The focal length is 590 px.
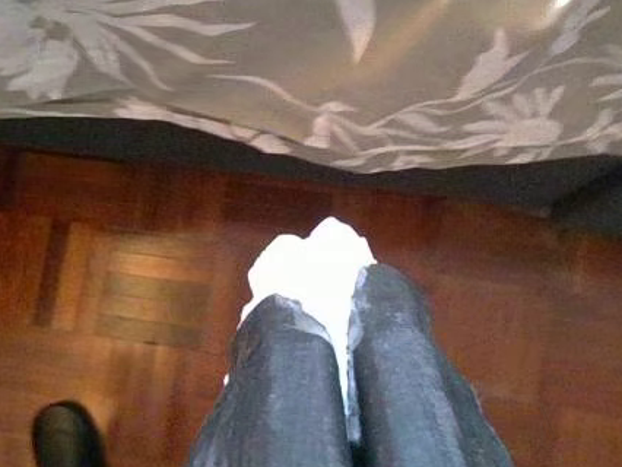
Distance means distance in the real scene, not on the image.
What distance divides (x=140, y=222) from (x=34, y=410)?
0.27 meters

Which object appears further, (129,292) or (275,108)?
(129,292)

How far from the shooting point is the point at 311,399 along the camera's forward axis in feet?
0.20

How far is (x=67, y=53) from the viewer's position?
36.2 centimetres

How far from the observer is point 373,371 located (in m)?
0.07

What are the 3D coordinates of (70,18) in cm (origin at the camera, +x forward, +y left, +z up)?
(33.3, 13.5, 12.1)

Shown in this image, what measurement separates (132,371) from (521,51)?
0.58 meters

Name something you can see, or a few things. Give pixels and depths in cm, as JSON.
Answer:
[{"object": "flowered grey sheet", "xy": [321, 41], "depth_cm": 31.8}, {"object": "parquet floor", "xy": [15, 291], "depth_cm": 73.1}]

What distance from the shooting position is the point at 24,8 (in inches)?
13.13

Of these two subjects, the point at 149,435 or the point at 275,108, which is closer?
the point at 275,108

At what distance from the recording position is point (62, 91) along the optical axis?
0.40 m

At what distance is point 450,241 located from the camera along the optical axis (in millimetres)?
737

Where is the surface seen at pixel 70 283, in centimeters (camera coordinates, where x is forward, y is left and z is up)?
(73.1, 30.4, -6.5)

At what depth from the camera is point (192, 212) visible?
741mm

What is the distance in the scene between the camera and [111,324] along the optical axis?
0.72 meters

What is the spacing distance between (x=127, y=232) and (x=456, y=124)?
0.48 metres

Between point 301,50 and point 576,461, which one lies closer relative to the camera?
point 301,50

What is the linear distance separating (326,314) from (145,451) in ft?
2.28
